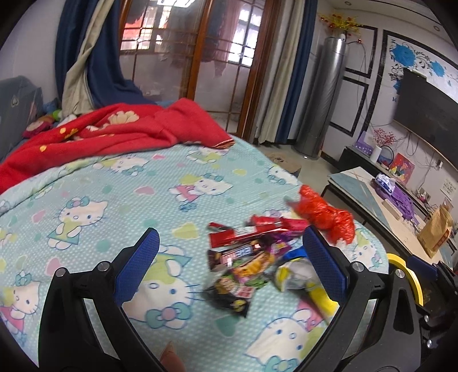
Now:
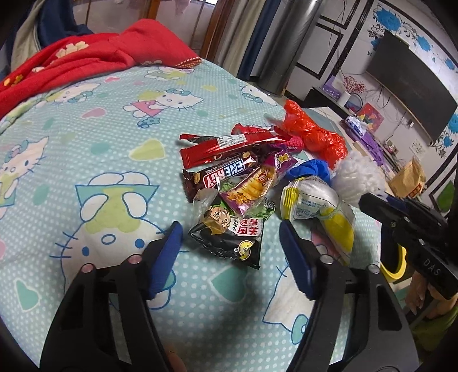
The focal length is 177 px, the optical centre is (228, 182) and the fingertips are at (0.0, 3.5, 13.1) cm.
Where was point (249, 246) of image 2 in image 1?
[241, 304]
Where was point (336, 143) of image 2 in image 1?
[343, 220]
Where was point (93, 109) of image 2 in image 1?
[144, 186]
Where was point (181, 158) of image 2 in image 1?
[208, 240]
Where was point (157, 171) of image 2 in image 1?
[191, 247]
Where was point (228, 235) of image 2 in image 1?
[229, 295]
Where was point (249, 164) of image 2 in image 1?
[255, 249]
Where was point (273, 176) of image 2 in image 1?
[270, 259]
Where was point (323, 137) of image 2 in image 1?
[331, 216]
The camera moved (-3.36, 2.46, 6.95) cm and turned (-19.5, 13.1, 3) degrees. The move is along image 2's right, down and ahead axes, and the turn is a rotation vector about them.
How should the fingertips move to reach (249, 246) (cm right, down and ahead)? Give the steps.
Same point in image 1: (241, 304)
Lens distortion: too large to triangulate
Estimated depth: about 11.1 cm
Right of the camera: about 1.4 cm
Down from the camera: about 4.2 cm
From the fingertips = (right, down, depth) - fingertips = (1.4, 4.2, 11.1) - (0.0, 3.5, 13.1) = (1.4, 0.7, -2.0) cm
Between the fingers? yes
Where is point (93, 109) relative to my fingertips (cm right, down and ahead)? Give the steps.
Same point in image 1: (144, 186)
Lens distortion: too large to triangulate
Estimated depth: about 17.5 cm
Right of the camera: about -18.6 cm
Down from the camera: about -10.1 cm
From the fingertips = (right, down, depth) - fingertips = (-18.6, -10.1, 17.5) - (0.0, 3.5, 13.1) = (-18.6, -13.6, 4.4) cm
Between the fingers? no
